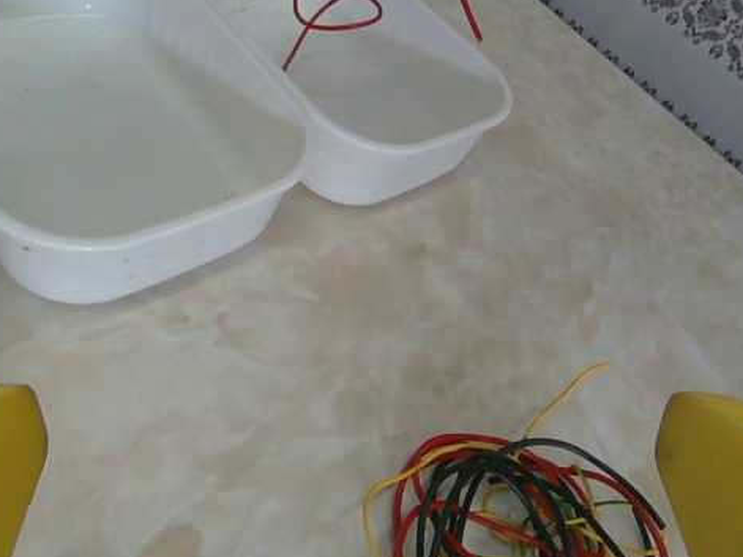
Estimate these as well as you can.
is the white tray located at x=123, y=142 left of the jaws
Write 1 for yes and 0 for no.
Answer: 1
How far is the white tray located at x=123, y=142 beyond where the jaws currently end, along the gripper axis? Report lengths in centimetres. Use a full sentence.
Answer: The along-axis distance from the fingertips to the white tray located at x=123, y=142 works out to 26.5 cm.
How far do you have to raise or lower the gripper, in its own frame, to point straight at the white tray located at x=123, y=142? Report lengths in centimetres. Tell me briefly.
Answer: It's 5.9 cm down in the gripper's frame.
